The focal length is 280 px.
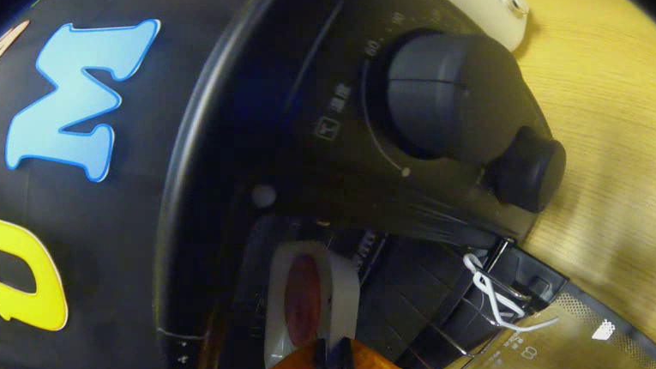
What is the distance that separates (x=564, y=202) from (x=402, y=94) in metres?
0.16

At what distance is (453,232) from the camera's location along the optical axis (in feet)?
0.32

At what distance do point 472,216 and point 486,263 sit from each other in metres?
0.05

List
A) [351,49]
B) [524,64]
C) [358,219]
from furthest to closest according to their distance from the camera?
1. [524,64]
2. [358,219]
3. [351,49]

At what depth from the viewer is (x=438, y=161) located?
3.04 inches

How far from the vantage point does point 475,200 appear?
0.09 metres

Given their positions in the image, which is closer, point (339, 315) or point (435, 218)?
point (435, 218)

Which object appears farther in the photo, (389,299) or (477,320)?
(389,299)

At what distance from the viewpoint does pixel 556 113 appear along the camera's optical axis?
0.15 m

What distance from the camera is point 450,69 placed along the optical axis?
0.169 feet

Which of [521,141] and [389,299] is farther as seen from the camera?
[389,299]

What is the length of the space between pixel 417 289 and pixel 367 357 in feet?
0.27

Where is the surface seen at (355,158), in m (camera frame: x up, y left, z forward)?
(0.007, -0.007, 0.067)

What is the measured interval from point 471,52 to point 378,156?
40 millimetres

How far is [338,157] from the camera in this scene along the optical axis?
0.07 meters

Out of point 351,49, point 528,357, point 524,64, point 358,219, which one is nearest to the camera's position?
point 351,49

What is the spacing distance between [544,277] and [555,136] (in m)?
0.12

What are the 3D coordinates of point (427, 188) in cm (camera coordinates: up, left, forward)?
(-0.1, -3.0, 8.0)

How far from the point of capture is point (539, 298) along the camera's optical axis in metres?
0.10

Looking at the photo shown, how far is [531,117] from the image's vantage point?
0.08 metres

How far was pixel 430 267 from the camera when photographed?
169mm

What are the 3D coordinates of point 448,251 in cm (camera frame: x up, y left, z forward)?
(-4.7, -7.7, 16.0)
